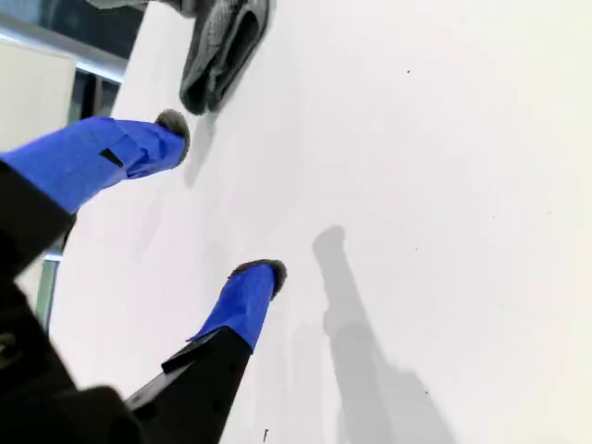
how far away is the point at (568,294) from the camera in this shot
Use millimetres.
Around 91 millimeters
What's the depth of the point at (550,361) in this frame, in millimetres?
Around 90 millimeters
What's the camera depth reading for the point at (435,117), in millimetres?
Around 130 millimeters
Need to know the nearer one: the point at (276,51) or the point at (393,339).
The point at (393,339)
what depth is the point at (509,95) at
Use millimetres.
Around 112 millimeters
